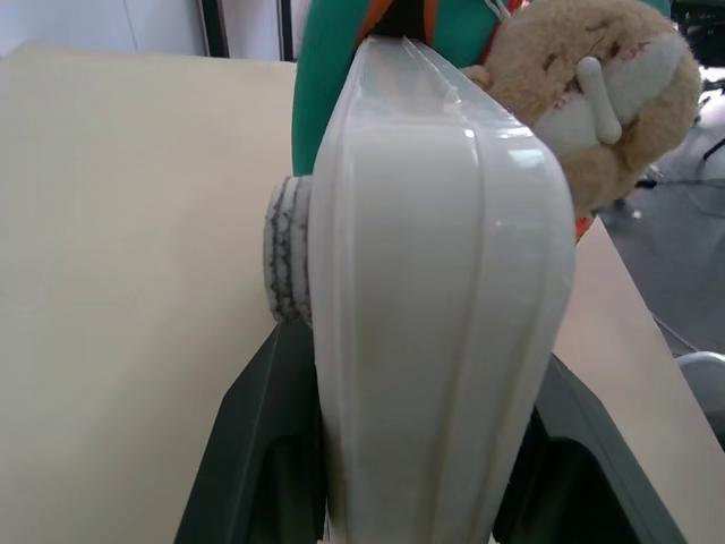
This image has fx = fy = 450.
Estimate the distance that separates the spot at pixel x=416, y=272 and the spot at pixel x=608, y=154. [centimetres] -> The estimated distance from the spot at pixel x=608, y=154 to the spot at pixel x=416, y=272 is 12.7 cm.
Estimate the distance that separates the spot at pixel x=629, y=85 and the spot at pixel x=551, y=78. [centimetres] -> The estimated distance from the spot at pixel x=551, y=78 to the spot at pixel x=629, y=85 is 2.4 cm.
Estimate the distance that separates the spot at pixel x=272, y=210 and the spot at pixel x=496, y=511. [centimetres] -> The estimated distance from the spot at pixel x=496, y=511 to the spot at pixel x=272, y=210 is 5.3 cm.
